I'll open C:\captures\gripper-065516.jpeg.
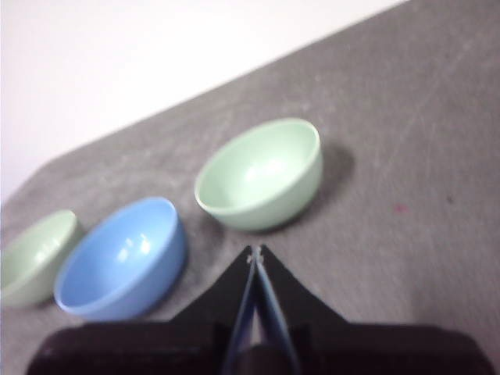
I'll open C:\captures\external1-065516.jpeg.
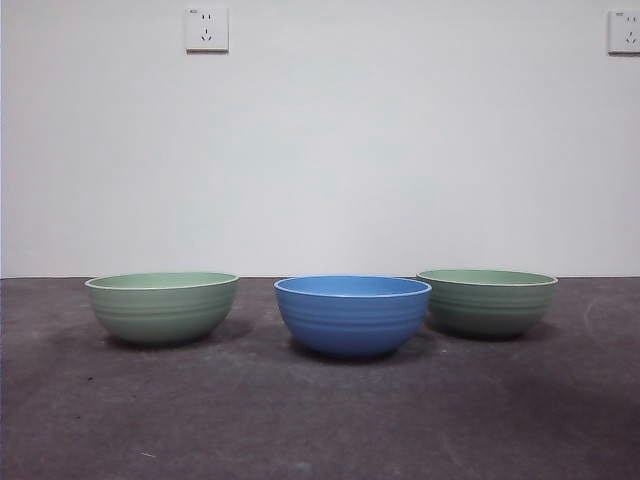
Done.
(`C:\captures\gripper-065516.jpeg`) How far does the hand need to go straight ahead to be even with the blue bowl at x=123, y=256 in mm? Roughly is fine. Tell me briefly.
That'd be 231 millimetres.
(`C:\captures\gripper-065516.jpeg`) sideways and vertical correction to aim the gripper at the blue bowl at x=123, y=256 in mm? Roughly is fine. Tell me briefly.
151 millimetres left and 148 millimetres down.
